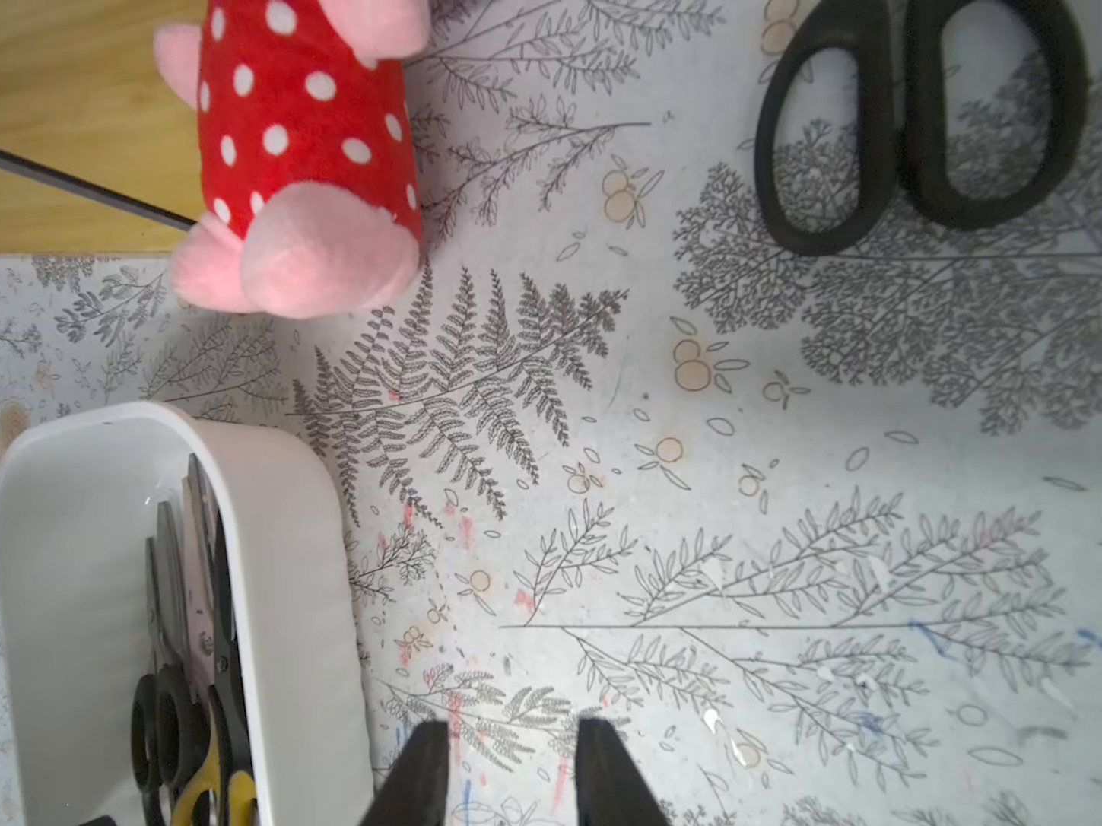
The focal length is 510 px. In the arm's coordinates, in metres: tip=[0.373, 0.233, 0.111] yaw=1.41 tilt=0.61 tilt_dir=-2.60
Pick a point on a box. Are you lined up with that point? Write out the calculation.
Box: at (295, 592)
Going straight down, the gripper lands at: (624, 606)
Offset right in the image ≈ -0.113 m
Offset up in the image ≈ 0.001 m
Image right, in the arm's axes = (cos(yaw), sin(yaw)) = (cos(1.41), sin(1.41)) = (0.160, 0.987)
Image up, in the arm's axes = (-sin(yaw), cos(yaw)) = (-0.987, 0.160)
Move = offset right × image right + offset up × image up = -0.113 × (0.160, 0.987) + 0.001 × (-0.987, 0.160) = (-0.019, -0.111) m
Target = tip + move = (0.373, 0.233) + (-0.019, -0.111) = (0.354, 0.122) m
Distance to move = √((-0.019)² + (-0.111)²) = 0.113 m
Lined up (within 0.02 m)? 0.113 ≥ 0.02, so no
